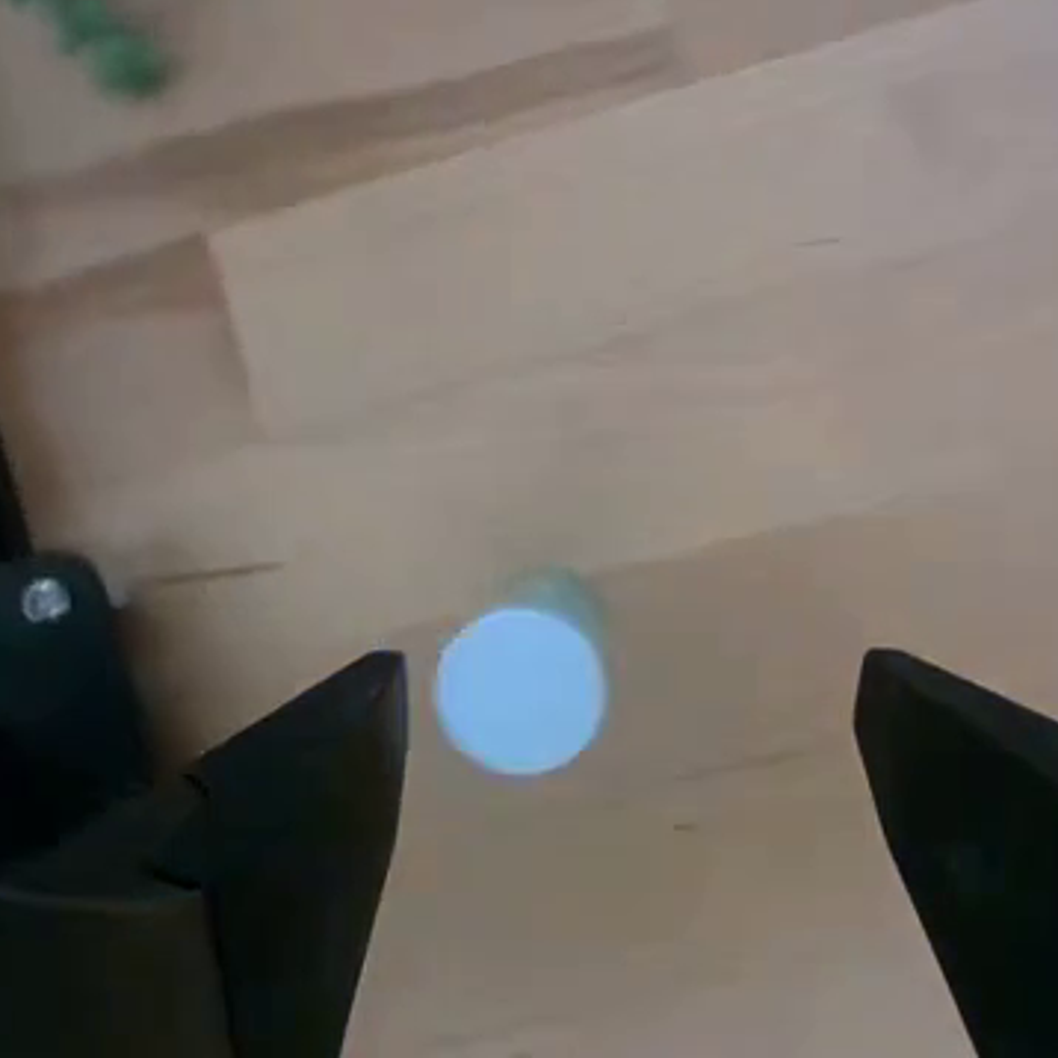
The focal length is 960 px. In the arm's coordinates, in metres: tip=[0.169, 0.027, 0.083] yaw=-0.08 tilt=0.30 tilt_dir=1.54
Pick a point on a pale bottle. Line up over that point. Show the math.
Pale bottle: at (524, 684)
Going straight down, the gripper lands at: (610, 646)
Error right in the image: about -0.014 m
Error up in the image: about -0.006 m
Image right, in the arm's axes = (cos(yaw), sin(yaw)) = (cos(-0.08), sin(-0.08)) = (0.997, -0.080)
Image up, in the arm's axes = (-sin(yaw), cos(yaw)) = (0.080, 0.997)
Move = error right * image right + error up * image up = -0.014 * (0.997, -0.080) + (-0.006) * (0.080, 0.997) = (-0.014, -0.005) m
Target = tip + move = (0.169, 0.027) + (-0.014, -0.005) = (0.155, 0.022) m
Distance to move = sqrt((-0.014)^2 + (-0.005)^2) = 0.015 m
Already lined up (within 0.02 m)? 0.015 < 0.02, so yes
